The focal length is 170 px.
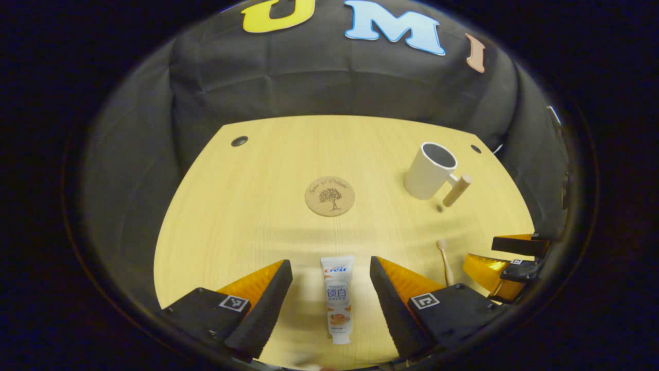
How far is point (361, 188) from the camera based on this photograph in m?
0.327

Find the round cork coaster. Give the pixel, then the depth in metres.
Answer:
[330, 196], 0.308 metres

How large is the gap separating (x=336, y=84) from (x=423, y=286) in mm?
719

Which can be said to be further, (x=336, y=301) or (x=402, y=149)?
(x=402, y=149)

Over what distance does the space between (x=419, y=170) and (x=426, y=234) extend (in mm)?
136

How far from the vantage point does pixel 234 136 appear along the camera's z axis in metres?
0.481

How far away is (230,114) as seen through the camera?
606 mm

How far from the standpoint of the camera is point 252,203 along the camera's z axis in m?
0.294

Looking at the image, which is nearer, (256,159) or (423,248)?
(423,248)

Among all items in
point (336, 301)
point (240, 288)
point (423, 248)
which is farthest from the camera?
point (423, 248)

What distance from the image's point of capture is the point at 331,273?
197 millimetres

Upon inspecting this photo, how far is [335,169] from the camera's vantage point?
1.197 feet

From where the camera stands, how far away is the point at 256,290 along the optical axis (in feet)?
0.274

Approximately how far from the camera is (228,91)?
20.08 inches

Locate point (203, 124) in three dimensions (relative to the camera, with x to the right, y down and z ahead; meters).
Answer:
(-0.678, -0.393, 0.620)

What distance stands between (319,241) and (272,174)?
7.89 inches

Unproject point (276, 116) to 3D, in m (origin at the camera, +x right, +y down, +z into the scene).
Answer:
(-0.241, -0.371, 0.646)

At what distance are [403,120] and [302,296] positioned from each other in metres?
0.719

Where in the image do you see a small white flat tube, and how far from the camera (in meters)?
(337, 298), 0.169 meters
